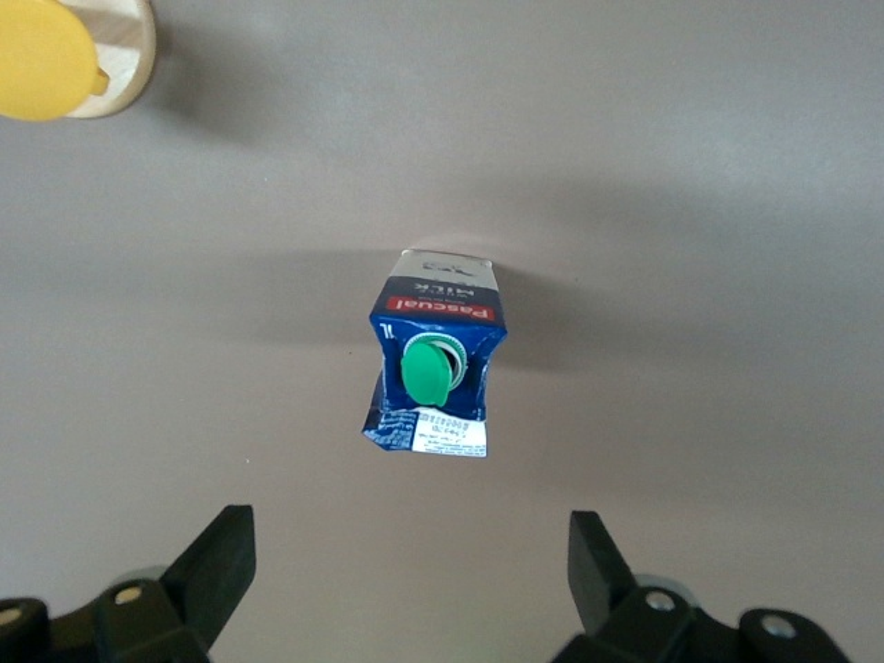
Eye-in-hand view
forward gap from the jaw tips along the gripper's axis to the green cap = 4 inches
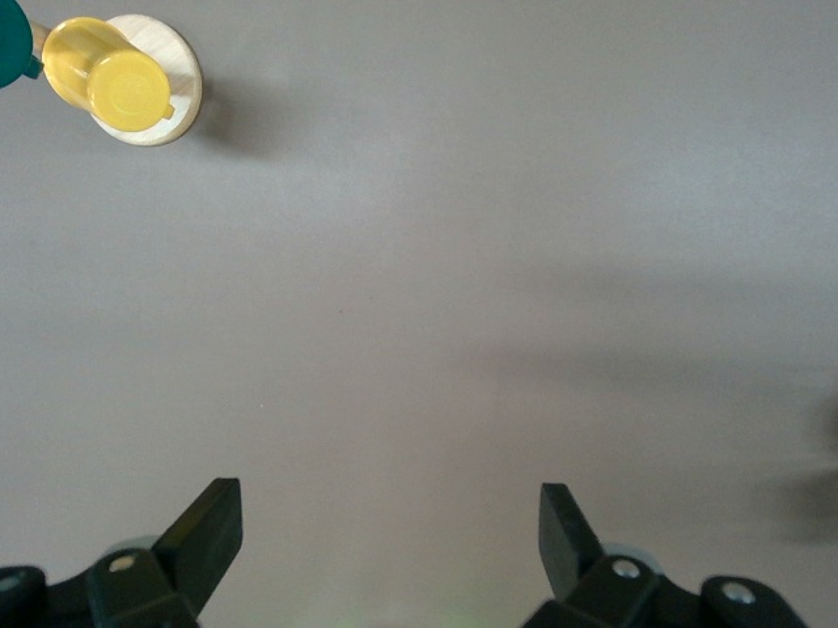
forward gap from the jaw tips along the gripper's axis to the green cap = 7 inches
